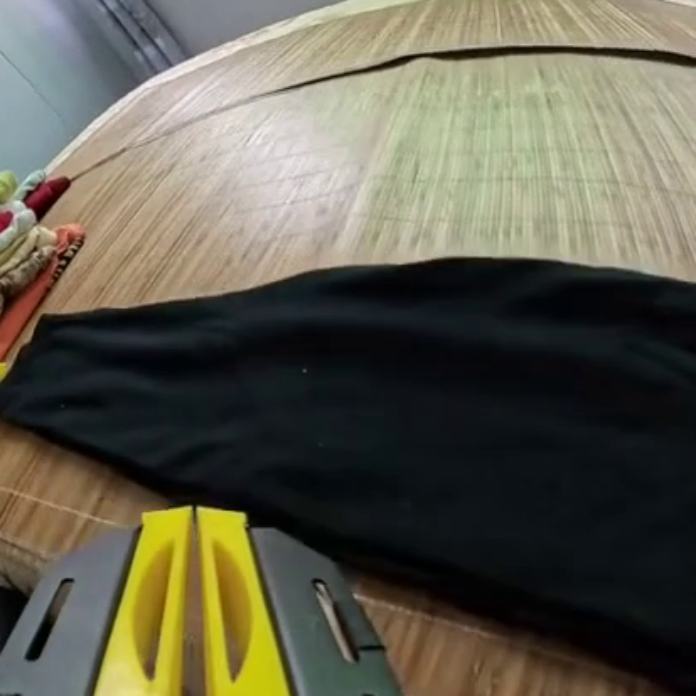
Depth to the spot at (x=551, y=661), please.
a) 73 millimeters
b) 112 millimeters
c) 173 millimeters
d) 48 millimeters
c)

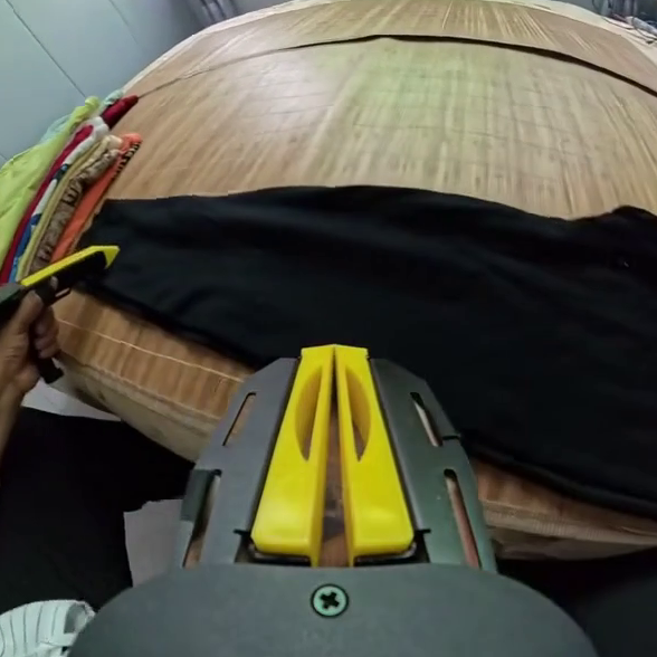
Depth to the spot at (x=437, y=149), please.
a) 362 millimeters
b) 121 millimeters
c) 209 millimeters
a)

